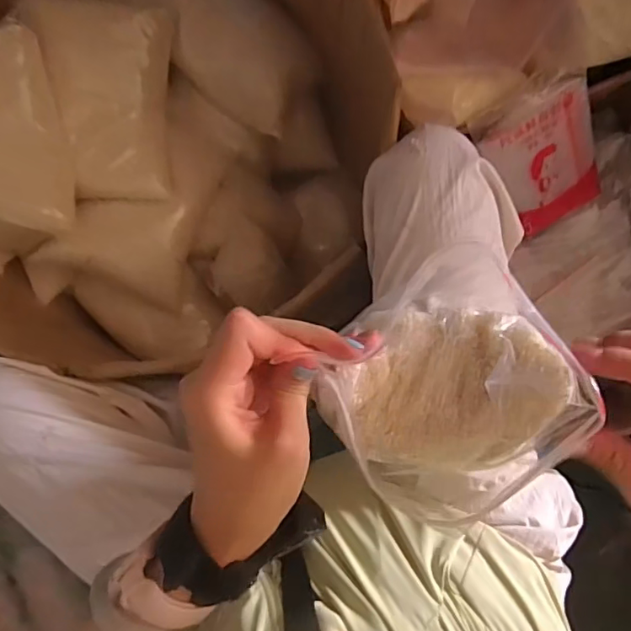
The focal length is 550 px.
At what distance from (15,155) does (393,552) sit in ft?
2.138

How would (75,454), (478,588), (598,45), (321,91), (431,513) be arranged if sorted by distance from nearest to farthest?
1. (478,588)
2. (431,513)
3. (75,454)
4. (598,45)
5. (321,91)

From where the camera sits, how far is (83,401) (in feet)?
2.054

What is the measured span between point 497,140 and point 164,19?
472 millimetres

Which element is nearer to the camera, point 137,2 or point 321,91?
point 137,2

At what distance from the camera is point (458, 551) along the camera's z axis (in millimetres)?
439

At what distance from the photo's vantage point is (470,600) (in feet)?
1.331

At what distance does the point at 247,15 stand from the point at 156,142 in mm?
213

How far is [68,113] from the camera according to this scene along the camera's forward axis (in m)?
0.784

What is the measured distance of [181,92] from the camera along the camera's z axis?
0.859 m

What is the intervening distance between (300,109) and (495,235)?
549mm

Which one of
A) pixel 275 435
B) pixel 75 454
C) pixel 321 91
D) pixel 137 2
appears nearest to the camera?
pixel 275 435

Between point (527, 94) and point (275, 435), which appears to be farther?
point (527, 94)

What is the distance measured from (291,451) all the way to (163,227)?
2.037 feet

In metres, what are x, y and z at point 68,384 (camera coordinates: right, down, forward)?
(-0.263, 0.079, 0.629)

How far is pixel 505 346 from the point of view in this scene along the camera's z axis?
274 millimetres

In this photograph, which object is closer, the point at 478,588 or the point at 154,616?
the point at 154,616

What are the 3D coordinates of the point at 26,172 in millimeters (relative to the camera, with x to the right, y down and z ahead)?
(-349, -170, 753)

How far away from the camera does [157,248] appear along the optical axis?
0.817 meters

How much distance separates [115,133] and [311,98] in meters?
0.316

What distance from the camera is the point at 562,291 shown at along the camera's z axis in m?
0.817

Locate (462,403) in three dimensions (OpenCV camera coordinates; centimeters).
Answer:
(8.0, 4.8, 28.4)

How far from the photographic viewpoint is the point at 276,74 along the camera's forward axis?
0.821 meters
